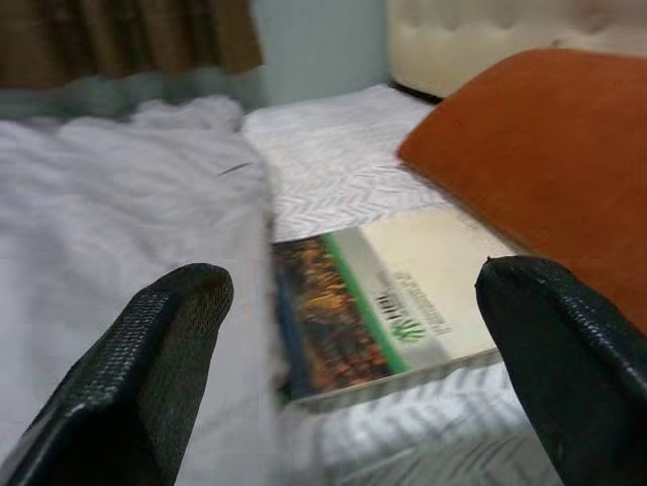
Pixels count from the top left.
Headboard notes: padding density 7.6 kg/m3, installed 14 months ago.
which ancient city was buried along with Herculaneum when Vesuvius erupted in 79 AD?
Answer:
Pompeii
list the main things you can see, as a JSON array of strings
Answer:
["book", "pillow", "blanket", "bed", "headboard", "curtain", "wall", "gripper fingers"]
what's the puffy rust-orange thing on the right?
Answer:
a pillow or cushion
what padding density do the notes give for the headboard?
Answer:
7.6 kg/m3
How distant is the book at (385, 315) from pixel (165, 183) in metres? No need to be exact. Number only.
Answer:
0.40
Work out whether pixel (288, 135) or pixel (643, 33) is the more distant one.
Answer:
pixel (288, 135)
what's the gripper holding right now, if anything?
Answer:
nothing, it's empty
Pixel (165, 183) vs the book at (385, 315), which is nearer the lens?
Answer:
book at (385, 315)
